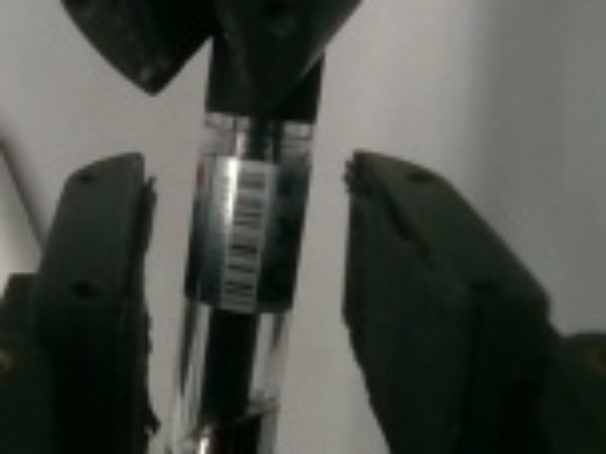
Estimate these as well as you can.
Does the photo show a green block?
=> No
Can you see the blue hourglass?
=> No
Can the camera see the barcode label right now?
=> Yes
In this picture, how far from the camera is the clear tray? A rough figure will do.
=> I can't find the clear tray in this picture.
